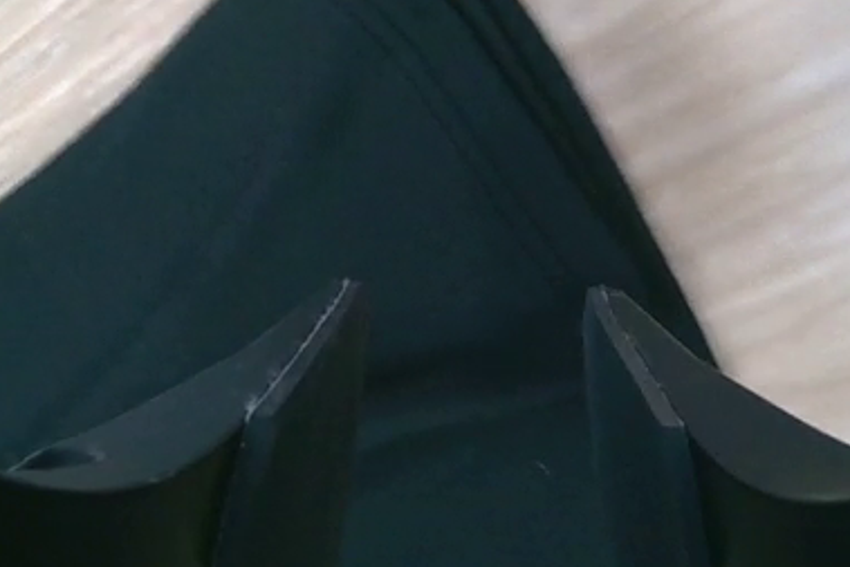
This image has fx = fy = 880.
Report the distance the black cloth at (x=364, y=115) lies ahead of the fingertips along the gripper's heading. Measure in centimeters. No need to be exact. About 8 cm along the axis.
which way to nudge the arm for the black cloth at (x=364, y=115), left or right Left, no doubt.
